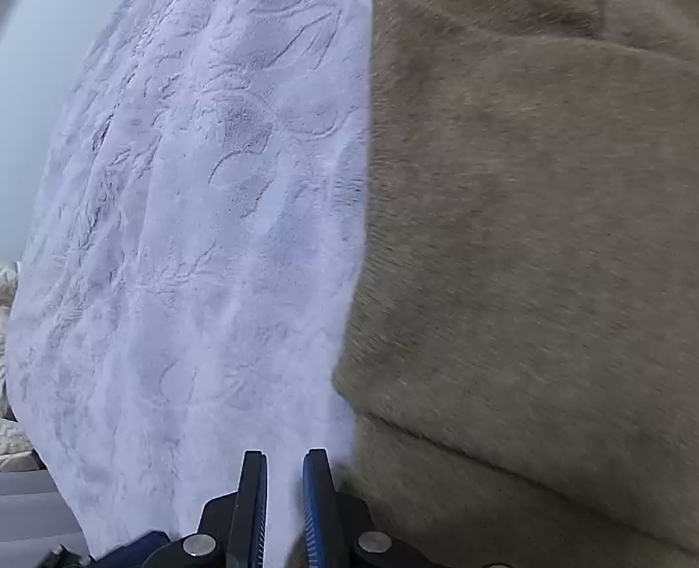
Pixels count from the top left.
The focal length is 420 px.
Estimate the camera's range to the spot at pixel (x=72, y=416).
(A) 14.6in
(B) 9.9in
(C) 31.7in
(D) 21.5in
B
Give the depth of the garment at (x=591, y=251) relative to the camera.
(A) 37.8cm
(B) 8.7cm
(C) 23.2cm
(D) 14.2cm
B
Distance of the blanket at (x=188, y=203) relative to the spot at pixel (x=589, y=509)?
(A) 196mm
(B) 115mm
A
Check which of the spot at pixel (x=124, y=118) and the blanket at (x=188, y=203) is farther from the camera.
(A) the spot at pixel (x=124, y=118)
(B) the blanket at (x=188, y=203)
A
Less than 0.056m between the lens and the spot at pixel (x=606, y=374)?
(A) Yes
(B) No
B
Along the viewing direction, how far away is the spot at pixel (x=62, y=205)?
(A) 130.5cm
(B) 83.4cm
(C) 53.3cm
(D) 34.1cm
D
